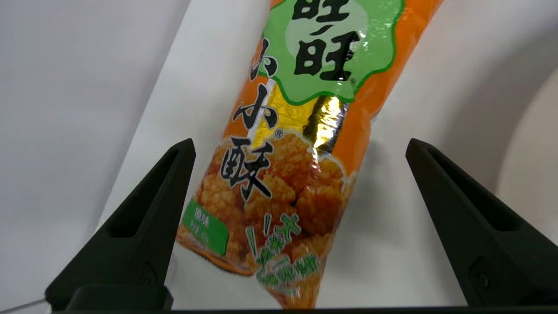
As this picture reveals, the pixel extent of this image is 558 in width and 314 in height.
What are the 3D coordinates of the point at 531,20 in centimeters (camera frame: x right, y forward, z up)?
(12.5, 14.0, 7.1)

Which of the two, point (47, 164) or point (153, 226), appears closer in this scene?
point (153, 226)

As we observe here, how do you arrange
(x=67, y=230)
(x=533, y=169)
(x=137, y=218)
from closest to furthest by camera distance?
(x=137, y=218), (x=533, y=169), (x=67, y=230)

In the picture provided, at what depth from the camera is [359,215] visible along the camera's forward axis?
162 mm

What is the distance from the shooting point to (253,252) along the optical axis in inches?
5.37

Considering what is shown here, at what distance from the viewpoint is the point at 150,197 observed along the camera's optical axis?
3.55 inches

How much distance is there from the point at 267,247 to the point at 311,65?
0.090 meters

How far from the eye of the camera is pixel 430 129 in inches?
6.02

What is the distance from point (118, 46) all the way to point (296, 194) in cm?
18.6

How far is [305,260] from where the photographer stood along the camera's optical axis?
0.436 ft

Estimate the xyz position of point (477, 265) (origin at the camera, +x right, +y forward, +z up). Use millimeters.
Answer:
(55, 79, -30)

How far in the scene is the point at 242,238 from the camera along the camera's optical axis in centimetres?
13.8

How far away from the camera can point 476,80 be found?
5.78 inches

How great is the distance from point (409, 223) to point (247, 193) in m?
0.089

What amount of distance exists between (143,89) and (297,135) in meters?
0.172

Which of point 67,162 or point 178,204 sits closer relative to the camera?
point 178,204

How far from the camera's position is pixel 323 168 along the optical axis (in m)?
0.131

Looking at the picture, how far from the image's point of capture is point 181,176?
0.103m

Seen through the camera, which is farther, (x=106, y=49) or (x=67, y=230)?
(x=67, y=230)

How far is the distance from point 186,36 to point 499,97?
223 millimetres

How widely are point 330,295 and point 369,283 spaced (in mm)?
24

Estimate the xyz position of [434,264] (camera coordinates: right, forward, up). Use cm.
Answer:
(7.8, 14.5, -5.4)

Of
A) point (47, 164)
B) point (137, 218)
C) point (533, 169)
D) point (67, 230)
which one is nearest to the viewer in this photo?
point (137, 218)
